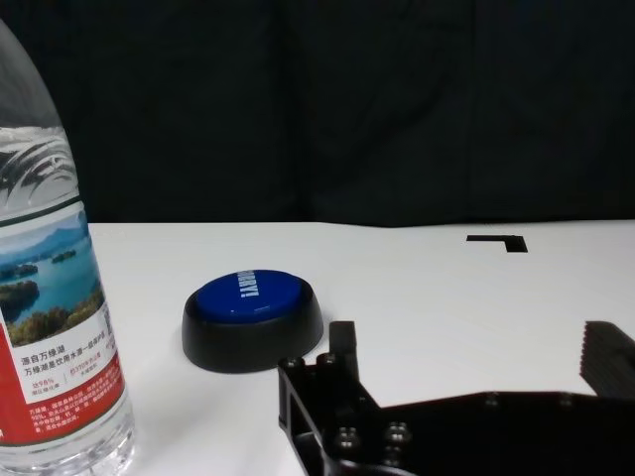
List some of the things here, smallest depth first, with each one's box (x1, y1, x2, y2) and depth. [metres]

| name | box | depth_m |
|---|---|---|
| clear plastic water bottle | [0, 20, 134, 476] | 0.240 |
| blue push button | [195, 270, 302, 324] | 0.352 |

